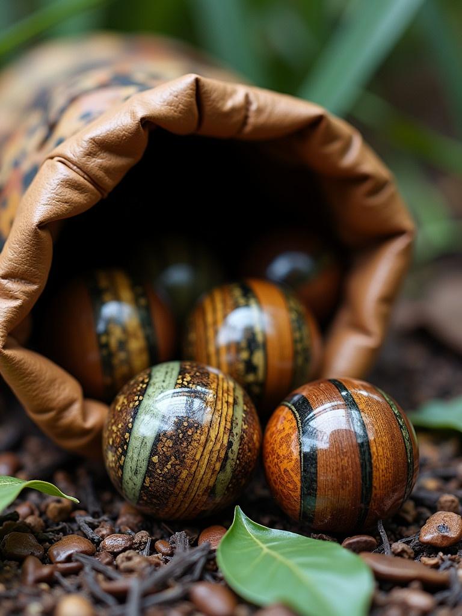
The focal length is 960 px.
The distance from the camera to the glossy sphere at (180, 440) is 15.5 centimetres.
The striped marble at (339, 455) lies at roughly 15.3 centimetres from the camera.
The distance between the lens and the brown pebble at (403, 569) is 14.6 centimetres.
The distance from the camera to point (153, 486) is 15.6 centimetres.
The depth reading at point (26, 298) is 16.5 centimetres.
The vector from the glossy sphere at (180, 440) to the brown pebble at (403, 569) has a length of 4.0 centimetres.
